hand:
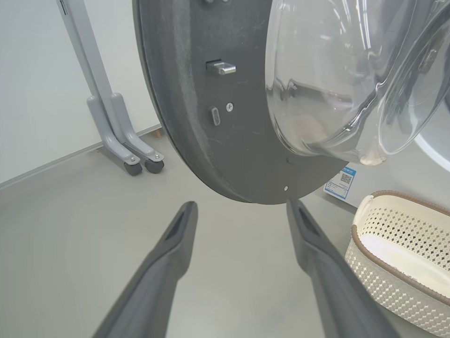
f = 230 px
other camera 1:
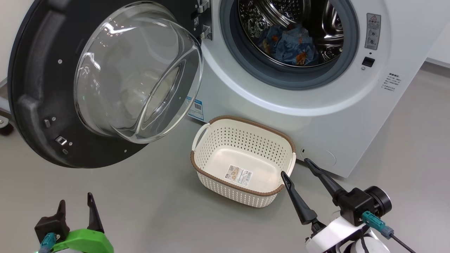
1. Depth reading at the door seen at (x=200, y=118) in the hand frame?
About 17.7 cm from the camera.
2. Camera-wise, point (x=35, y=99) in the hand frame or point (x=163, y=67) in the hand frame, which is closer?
Point (x=163, y=67) in the hand frame is closest.
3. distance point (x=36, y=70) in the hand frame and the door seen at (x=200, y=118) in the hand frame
Straight line: 71.1 cm.
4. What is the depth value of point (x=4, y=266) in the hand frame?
It's about 55.7 cm away.
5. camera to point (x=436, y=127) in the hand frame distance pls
Roughly 41.4 cm from the viewpoint.
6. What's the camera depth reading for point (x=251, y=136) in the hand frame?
Close to 21.5 cm.
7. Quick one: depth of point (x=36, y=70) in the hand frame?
Approximately 63.6 cm.
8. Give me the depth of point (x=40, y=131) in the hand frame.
I'd say 72.3 cm.
